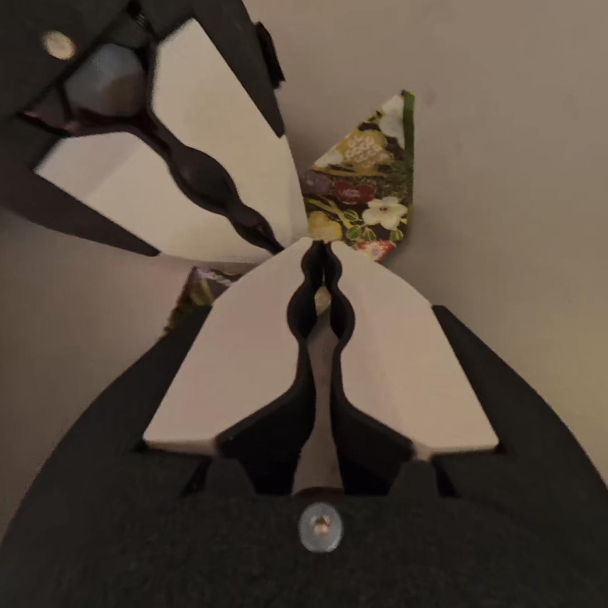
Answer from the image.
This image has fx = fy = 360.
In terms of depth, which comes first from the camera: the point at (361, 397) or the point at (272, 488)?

The point at (361, 397).

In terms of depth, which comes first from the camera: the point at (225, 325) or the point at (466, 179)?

The point at (225, 325).

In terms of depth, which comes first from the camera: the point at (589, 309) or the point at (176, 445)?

The point at (176, 445).

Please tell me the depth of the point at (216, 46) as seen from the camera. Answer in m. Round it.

0.10 m.

